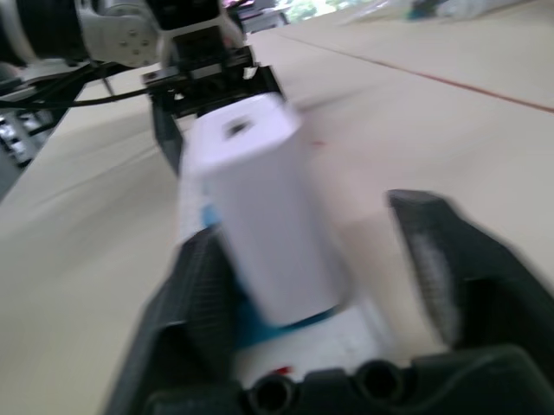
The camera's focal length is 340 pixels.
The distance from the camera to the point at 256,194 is 7.2 centimetres.
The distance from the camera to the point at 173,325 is 6.2 centimetres.
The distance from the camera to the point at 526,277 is 6.3 centimetres.
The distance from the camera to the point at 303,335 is 8.8 centimetres.
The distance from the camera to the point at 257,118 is 8.4 centimetres.
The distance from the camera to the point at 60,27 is 25.9 centimetres.
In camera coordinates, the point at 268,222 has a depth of 7.4 centimetres.
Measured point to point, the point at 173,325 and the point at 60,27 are 29.2 centimetres apart.
